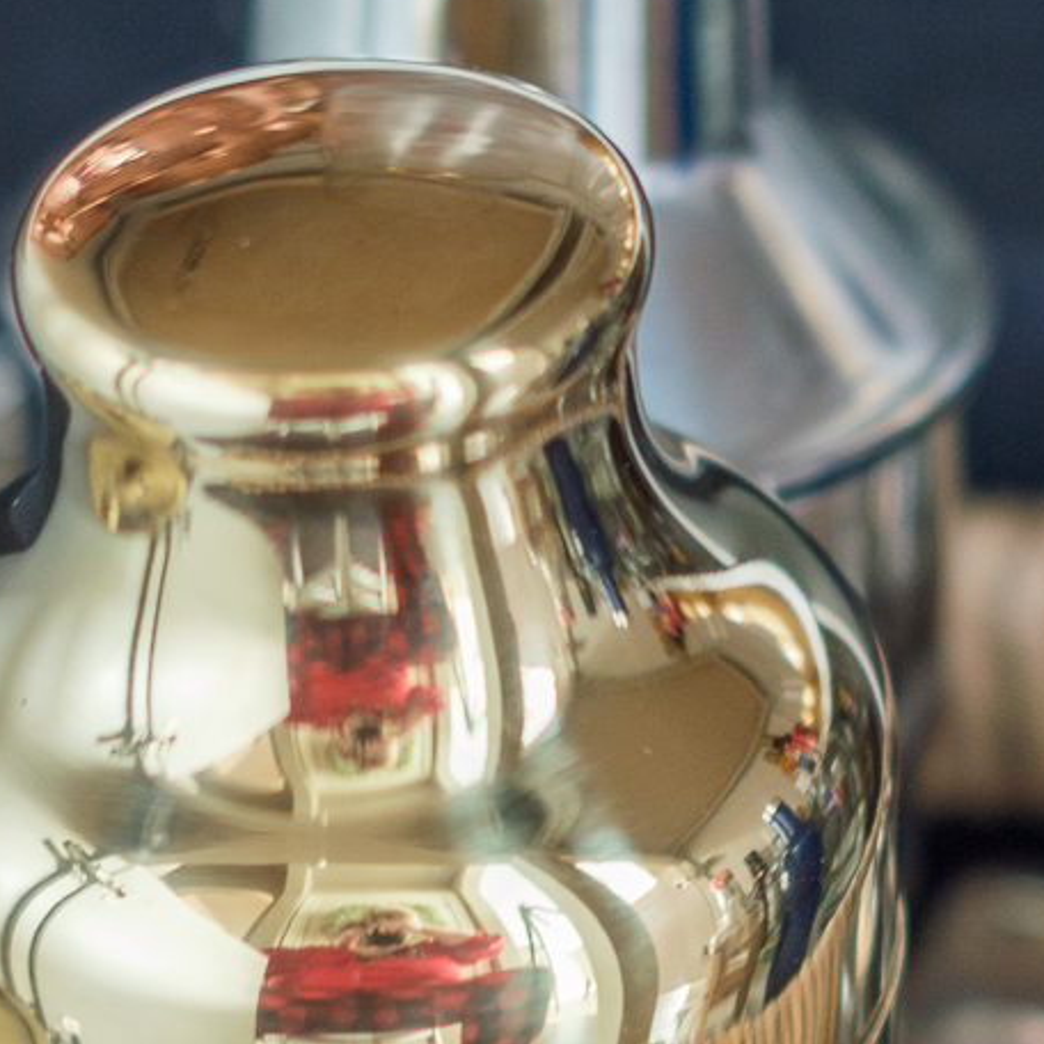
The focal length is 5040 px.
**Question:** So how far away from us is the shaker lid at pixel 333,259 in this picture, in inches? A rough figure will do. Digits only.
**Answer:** 17

